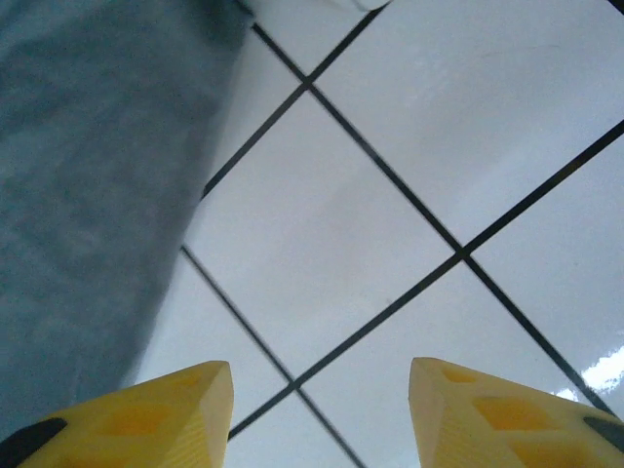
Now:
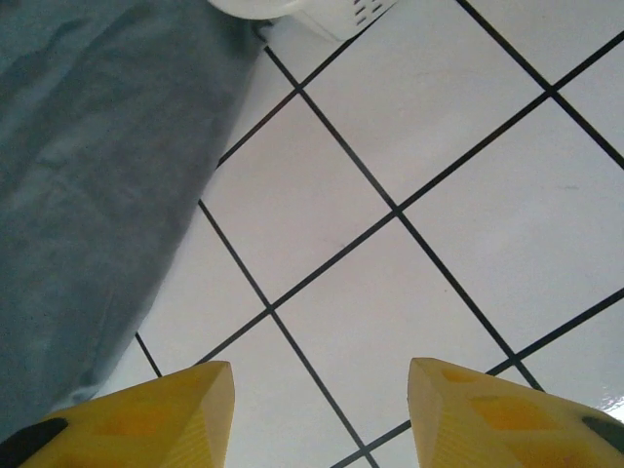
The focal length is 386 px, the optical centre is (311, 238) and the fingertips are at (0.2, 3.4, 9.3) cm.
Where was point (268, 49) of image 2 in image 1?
[258, 27]
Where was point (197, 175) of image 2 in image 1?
[175, 213]
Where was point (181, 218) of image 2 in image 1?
[160, 271]
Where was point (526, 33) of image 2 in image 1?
out of view
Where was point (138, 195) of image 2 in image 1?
[98, 241]
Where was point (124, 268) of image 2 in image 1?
[91, 336]
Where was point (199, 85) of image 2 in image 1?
[162, 85]
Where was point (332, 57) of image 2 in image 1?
[352, 35]
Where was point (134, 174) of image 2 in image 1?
[86, 212]
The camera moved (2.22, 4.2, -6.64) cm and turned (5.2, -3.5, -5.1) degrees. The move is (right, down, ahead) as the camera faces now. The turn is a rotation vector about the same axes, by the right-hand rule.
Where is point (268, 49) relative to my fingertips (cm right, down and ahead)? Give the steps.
Same point in image 1: (258, 27)
Lens distortion: small
Without the rotation = (258, 27) rotated by (-5.2, 3.5, 5.1) degrees = (300, 69)
Shift in x = 300 - 268 = 32 px
Pixels from centre = 300 - 311 = -11 px
Depth = (focal length * move right - pixels from centre * move ahead) / shift = (386 * 2.22 - (-11) * (-6.64)) / 32 = (856.92 - 73.04) / 32 = 783.88 / 32 = 24.5 cm
Right of the camera = (x - centre x) * depth / focal length = (268 - 311) * 24.5 / 386 = -2.7 cm
Down from the camera = (y - centre y) * depth / focal length = (49 - 238) * 24.5 / 386 = -12.0 cm
From the fingertips = (right, down, depth) - fingertips = (-2.7, -12.0, 24.5) - (0.2, 3.4, 9.3) = (-2.9, -15.4, 15.2) cm
Is that point where the fingertips would close? no
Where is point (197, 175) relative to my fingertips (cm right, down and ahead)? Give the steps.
Same point in image 1: (175, 213)
Lens distortion: small
Without the rotation = (175, 213) rotated by (-5.2, 3.5, 5.1) degrees = (202, 237)
Shift in y = 237 - 175 = 62 px
Pixels from centre = 237 - 238 = -1 px
Depth = (focal length * move down - pixels from centre * move ahead) / shift = (386 * 4.2 - (-1) * (-6.64)) / 62 = (1621.2 - 6.64) / 62 = 1614.56 / 62 = 26.0 cm
Right of the camera = (x - centre x) * depth / focal length = (197 - 311) * 26.0 / 386 = -7.7 cm
Down from the camera = (y - centre y) * depth / focal length = (175 - 238) * 26.0 / 386 = -4.2 cm
From the fingertips = (right, down, depth) - fingertips = (-7.7, -4.2, 26.0) - (0.2, 3.4, 9.3) = (-7.9, -7.6, 16.7) cm
Is that point where the fingertips would close? no
